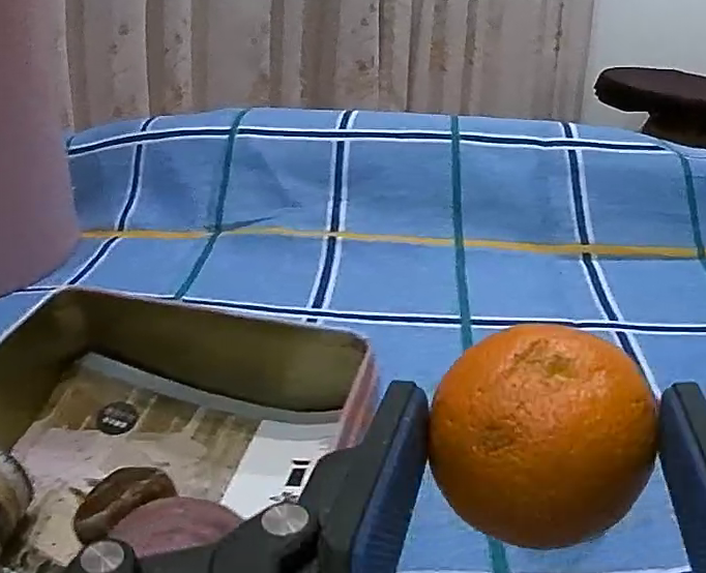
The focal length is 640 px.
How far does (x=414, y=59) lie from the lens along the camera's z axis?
5.237ft

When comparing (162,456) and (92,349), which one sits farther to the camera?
(92,349)

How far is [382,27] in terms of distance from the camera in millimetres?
1480

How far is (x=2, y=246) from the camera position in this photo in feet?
1.135

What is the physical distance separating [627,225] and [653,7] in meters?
2.347

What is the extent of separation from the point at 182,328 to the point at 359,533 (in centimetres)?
18.6

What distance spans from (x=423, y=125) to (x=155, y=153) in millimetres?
195

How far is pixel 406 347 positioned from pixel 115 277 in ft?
0.609

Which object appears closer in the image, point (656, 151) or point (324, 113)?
point (656, 151)

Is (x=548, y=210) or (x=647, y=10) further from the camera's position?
(x=647, y=10)

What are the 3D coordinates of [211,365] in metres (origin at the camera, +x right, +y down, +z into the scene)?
(-0.060, 0.033, 0.261)

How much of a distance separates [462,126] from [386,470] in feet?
1.165

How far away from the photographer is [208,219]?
0.416 meters

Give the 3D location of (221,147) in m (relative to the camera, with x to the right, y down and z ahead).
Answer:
(-0.095, -0.093, 0.431)

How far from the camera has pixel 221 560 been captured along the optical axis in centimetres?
8.0

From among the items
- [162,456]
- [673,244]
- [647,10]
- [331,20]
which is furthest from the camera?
[647,10]

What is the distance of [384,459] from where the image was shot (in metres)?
0.102

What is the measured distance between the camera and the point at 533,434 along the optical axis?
0.349ft

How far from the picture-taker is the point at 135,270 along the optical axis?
1.225 ft

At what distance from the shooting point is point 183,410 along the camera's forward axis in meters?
0.262

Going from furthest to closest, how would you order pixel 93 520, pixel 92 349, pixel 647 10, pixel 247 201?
pixel 647 10
pixel 247 201
pixel 92 349
pixel 93 520

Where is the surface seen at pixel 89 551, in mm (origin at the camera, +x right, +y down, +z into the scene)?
(-41, 38, 82)

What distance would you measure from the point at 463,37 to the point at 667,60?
1.083m
